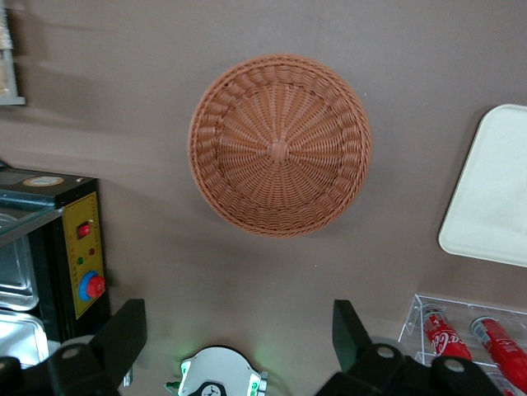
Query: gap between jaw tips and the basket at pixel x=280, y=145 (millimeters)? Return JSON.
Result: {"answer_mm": 416}
